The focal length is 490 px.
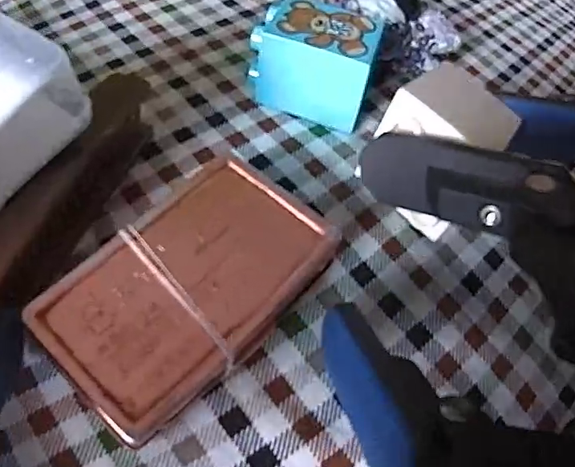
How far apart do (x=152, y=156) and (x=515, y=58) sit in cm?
19.2

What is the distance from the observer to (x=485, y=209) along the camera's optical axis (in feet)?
0.326

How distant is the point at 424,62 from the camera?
0.186 metres

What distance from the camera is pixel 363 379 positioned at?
9.4cm

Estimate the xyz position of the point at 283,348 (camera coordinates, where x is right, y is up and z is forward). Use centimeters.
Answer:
(0.0, -3.0, 12.7)

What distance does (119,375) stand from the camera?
98 millimetres

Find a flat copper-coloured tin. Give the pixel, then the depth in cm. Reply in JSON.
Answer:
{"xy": [185, 293], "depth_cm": 11.2}

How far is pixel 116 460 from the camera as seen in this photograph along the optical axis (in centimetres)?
10.4

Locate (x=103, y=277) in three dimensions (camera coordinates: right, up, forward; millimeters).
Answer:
(-43, -11, 109)

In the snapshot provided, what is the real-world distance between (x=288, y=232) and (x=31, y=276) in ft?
0.219

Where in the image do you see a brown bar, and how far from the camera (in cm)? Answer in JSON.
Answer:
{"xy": [57, 213], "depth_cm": 11.6}

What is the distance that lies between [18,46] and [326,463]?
12.7 centimetres

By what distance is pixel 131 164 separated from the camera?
14.8cm

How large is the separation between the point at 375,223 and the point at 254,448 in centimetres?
7.7

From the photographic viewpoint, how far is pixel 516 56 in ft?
0.744

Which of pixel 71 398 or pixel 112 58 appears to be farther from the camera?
pixel 112 58

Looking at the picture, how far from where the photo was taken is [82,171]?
0.393ft

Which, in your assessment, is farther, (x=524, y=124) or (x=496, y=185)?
(x=524, y=124)
